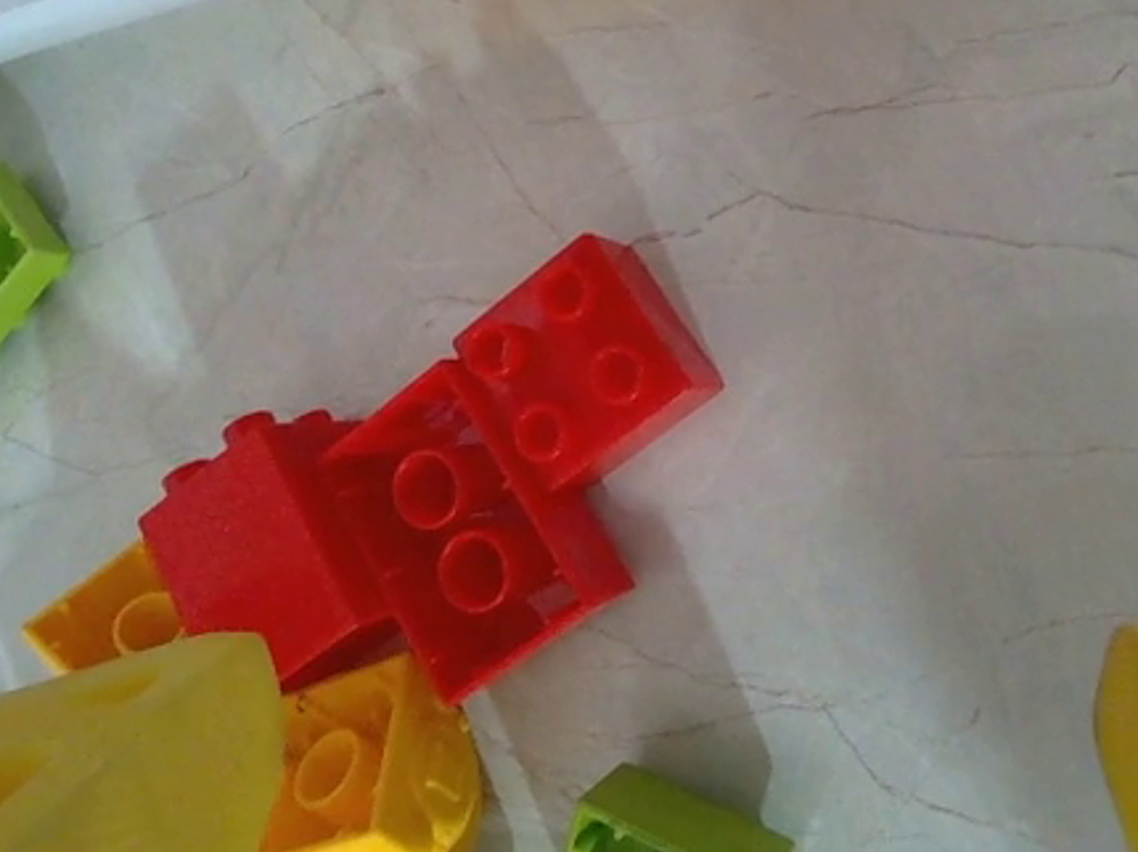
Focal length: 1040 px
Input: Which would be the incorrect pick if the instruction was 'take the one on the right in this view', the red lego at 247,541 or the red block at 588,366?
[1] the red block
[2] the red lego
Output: [2]
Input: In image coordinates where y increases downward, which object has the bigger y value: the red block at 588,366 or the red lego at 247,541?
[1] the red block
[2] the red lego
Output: [2]
